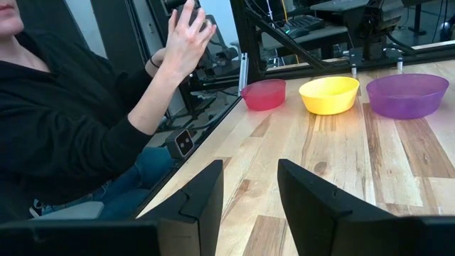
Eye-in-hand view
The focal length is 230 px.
Is the purple bowl @ (399,102) close enough for the gripper's fingertips, given they can travel 90 cm at most? True or false? true
What direction should the gripper shift laterally to get farther from the yellow bowl @ (324,105)? left
